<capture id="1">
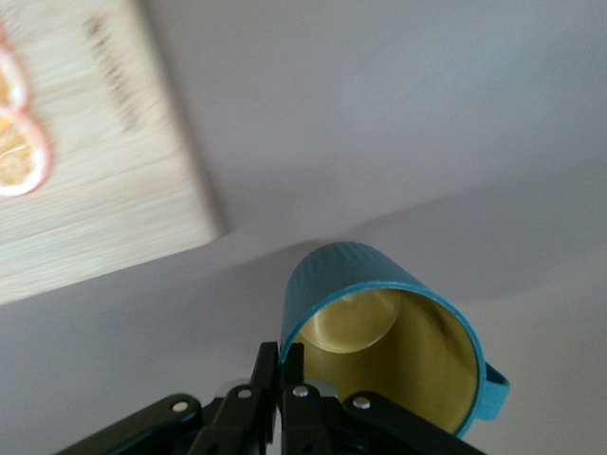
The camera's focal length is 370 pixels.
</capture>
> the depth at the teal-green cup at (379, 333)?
9.0 inches
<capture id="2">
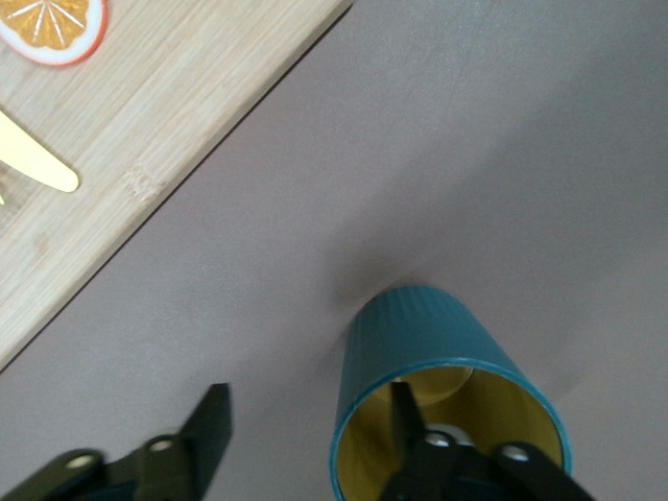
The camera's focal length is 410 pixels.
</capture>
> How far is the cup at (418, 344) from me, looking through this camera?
5.8 inches
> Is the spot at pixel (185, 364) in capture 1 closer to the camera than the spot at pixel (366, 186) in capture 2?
No
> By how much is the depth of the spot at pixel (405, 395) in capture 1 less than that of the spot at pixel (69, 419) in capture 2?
2.8 inches
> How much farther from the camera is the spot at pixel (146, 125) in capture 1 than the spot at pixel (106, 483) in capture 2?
5.1 inches
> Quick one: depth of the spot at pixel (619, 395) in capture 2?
8.9 inches
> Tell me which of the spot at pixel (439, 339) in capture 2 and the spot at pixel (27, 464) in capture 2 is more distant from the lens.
The spot at pixel (27, 464) in capture 2
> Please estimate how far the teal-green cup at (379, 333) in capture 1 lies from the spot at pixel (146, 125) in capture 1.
7.8 inches
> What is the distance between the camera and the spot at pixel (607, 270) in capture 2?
8.4 inches
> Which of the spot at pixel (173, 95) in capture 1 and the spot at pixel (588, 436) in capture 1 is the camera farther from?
The spot at pixel (588, 436) in capture 1
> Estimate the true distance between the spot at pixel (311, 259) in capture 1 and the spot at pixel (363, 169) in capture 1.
2.9 inches
